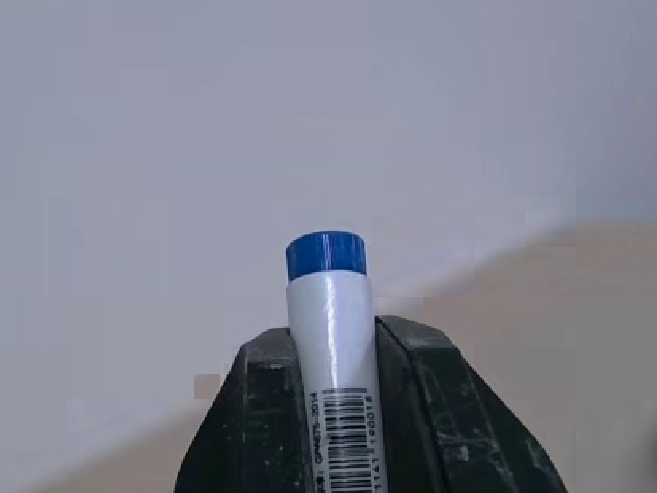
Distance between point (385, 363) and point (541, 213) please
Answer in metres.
~0.849 metres
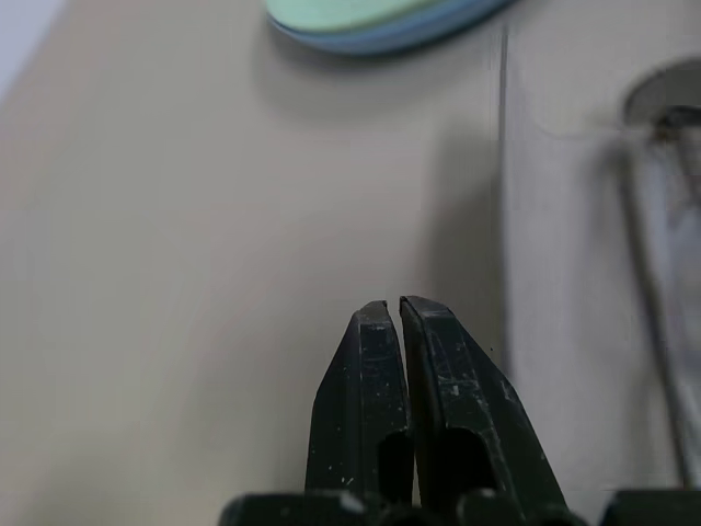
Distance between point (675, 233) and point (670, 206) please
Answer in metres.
~0.009 metres
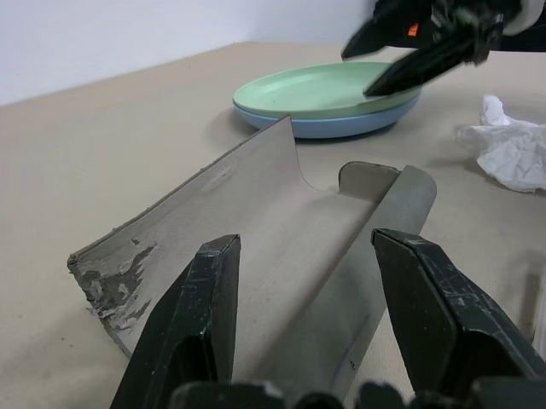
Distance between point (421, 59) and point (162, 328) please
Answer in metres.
~0.252 metres
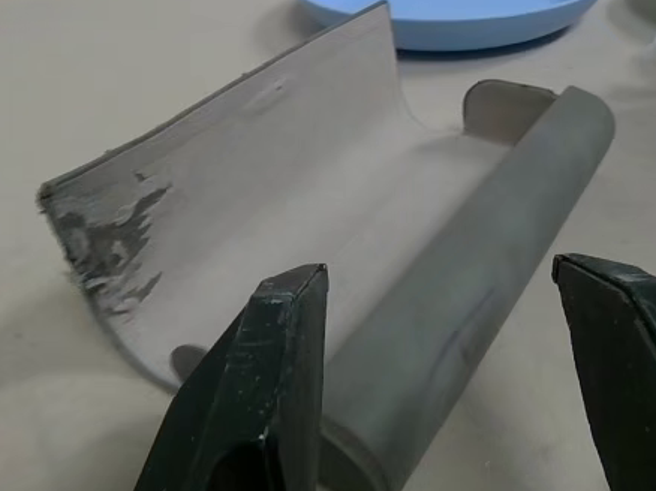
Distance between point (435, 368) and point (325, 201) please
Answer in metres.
~0.098 metres
